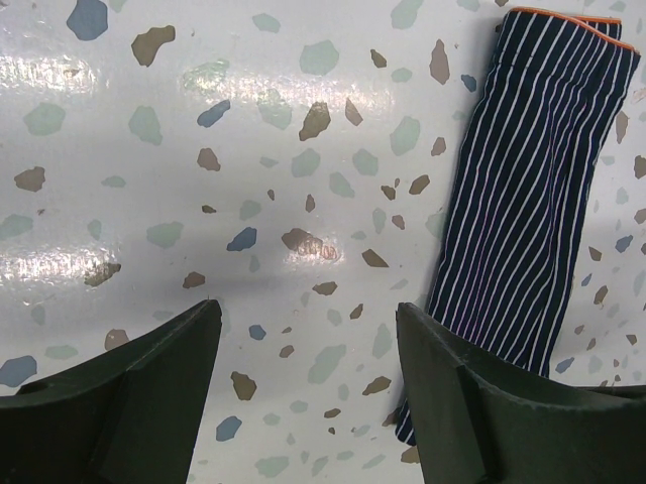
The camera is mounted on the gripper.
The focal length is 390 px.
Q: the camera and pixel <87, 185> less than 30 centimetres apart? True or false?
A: True.
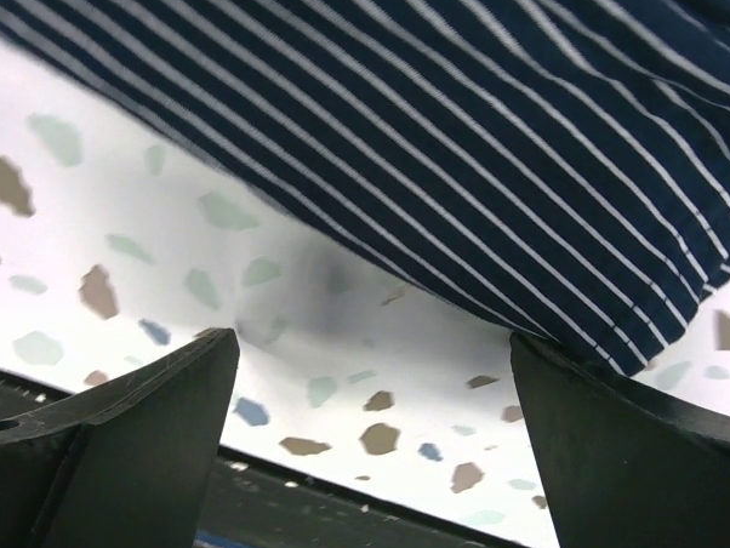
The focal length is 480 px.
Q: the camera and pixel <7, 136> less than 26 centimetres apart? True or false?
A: True.
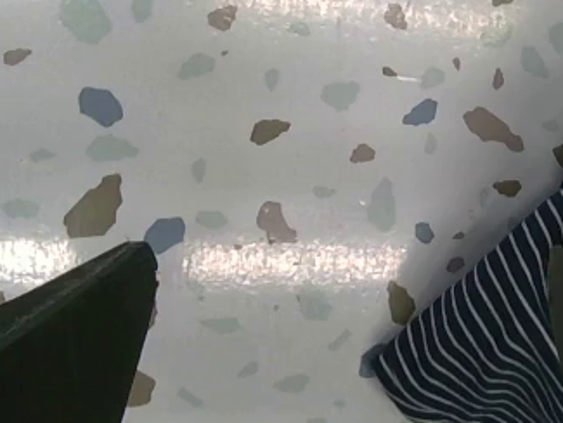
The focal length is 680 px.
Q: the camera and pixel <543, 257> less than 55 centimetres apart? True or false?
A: True.
